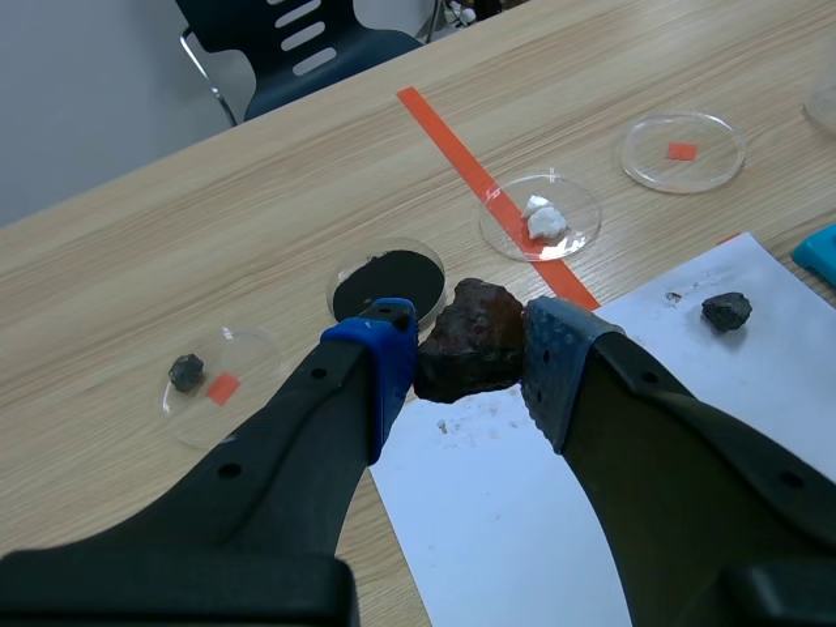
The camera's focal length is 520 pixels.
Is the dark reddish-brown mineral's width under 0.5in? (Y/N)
N
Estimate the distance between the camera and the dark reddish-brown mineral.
5.3in
